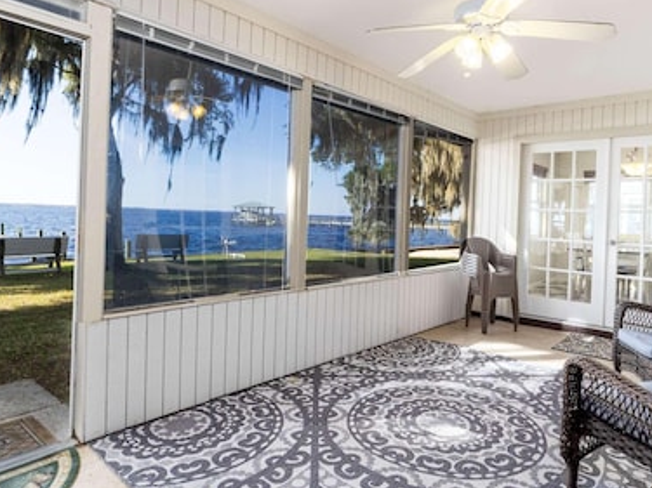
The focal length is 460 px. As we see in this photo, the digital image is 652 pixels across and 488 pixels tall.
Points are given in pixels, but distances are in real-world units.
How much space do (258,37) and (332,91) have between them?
76cm

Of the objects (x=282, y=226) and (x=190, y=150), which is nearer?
(x=190, y=150)

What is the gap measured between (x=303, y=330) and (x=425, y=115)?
8.00 feet

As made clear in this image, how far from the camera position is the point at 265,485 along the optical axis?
81.9 inches

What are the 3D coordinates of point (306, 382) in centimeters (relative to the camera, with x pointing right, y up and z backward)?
(-11, -93, -322)

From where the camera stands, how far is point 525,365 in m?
3.55

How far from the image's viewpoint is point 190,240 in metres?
2.86

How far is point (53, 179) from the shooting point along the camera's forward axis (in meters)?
2.37

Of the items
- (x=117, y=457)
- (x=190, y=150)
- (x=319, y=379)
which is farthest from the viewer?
(x=319, y=379)

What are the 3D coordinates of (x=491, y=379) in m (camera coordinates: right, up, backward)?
(1.19, -0.96, -3.26)

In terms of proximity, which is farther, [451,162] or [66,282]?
[451,162]

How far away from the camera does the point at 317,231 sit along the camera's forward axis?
3.55m

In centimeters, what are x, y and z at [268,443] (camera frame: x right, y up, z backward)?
(-27, -100, -242)

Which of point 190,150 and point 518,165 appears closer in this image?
point 190,150

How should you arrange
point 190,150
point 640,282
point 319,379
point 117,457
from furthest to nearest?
point 640,282 > point 319,379 > point 190,150 > point 117,457

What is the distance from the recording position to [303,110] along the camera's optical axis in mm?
3349

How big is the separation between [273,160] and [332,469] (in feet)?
6.39

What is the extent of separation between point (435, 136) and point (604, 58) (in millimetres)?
1747

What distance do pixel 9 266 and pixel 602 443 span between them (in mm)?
2707

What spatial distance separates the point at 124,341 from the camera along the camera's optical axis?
2554 millimetres

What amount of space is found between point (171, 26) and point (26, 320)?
1680 mm

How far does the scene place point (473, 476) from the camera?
2090 mm

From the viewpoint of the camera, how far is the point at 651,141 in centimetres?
411
